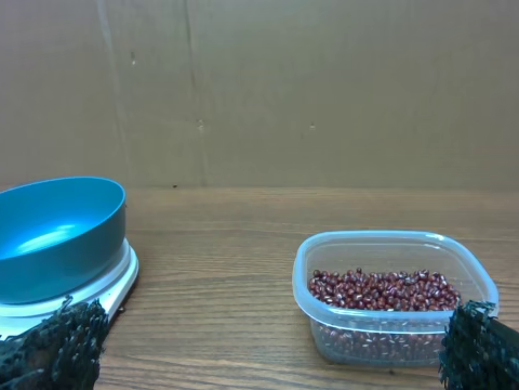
Input: Which image direction, right or left, takes a centred tool toward the bowl @ x=50, y=252?
Output: left
Input: For the slowest grab of the bowl @ x=50, y=252, should the gripper parked at the right or left edge of the picture be used?
Output: right
